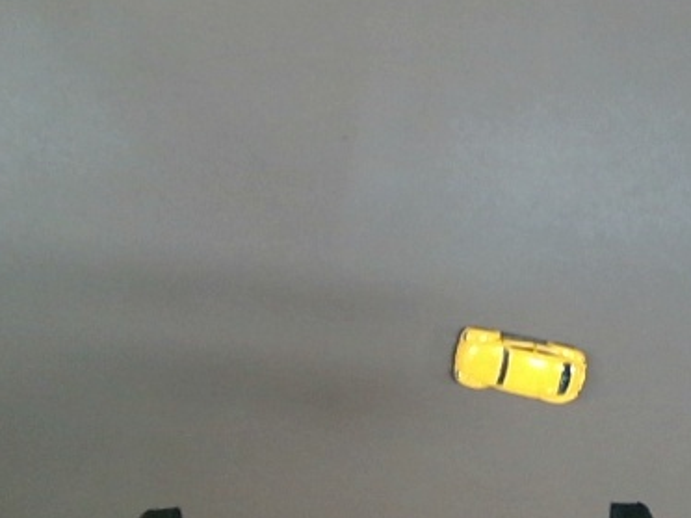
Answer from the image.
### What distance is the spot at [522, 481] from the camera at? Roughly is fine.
59 centimetres

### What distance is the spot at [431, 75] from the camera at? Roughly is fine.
59 centimetres

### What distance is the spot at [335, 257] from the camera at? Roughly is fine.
61 centimetres

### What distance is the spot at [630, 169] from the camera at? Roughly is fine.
57 centimetres

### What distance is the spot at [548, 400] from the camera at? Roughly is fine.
56 centimetres

